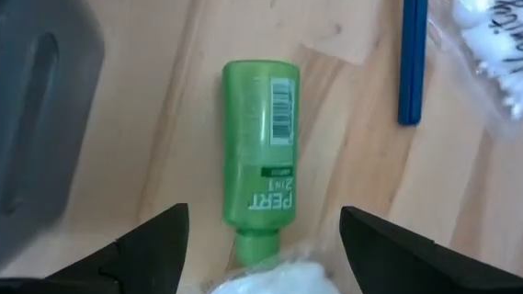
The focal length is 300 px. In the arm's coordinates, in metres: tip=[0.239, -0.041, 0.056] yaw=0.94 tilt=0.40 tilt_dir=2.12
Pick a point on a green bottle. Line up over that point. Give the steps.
Green bottle: at (258, 154)
Spot straight below the gripper: (250, 207)
Gap right in the image ~ 0.004 m
Gap up in the image ~ 0.024 m
Image right, in the arm's axes = (cos(yaw), sin(yaw)) = (cos(0.94), sin(0.94)) = (0.590, 0.808)
Image up, in the arm's axes = (-sin(yaw), cos(yaw)) = (-0.808, 0.590)
Move = gap right * image right + gap up * image up = 0.004 * (0.590, 0.808) + 0.024 * (-0.808, 0.590) = (-0.017, 0.017) m
Goal = tip + move = (0.239, -0.041) + (-0.017, 0.017) = (0.222, -0.024) m
Distance to move = sqrt((-0.017)**2 + 0.017**2) = 0.024 m
Lined up to begin with (within 0.02 m)? 0.024 >= 0.02, so no
